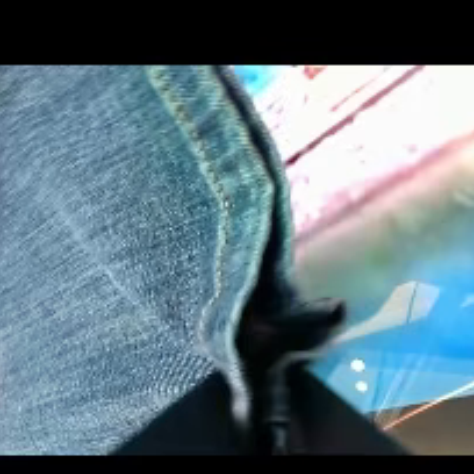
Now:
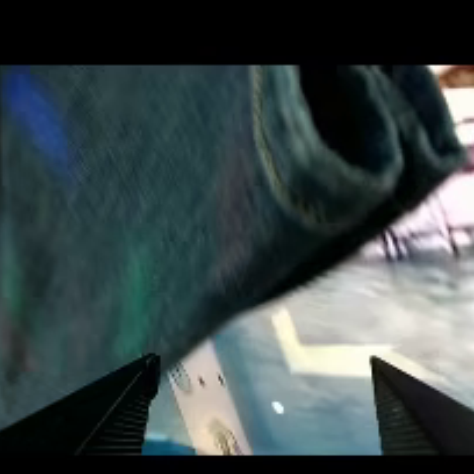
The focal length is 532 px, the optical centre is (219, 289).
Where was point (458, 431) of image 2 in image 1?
on the gripper
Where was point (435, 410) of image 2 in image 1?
on the gripper
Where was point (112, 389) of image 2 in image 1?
on the gripper
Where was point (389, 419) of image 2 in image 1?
on the gripper
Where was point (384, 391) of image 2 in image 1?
on the gripper
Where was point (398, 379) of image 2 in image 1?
on the gripper
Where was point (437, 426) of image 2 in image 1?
on the gripper
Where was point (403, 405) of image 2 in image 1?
on the gripper
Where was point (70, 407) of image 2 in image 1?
on the gripper
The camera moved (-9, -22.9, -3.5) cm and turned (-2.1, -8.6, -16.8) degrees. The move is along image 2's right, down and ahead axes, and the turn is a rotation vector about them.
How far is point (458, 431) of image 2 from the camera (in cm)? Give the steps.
In image 1: it moves with the camera, so can't triangulate
Depth by eye: about 11.3 cm
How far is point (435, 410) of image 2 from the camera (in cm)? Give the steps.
In image 1: it moves with the camera, so can't triangulate
Depth by eye: about 12.4 cm
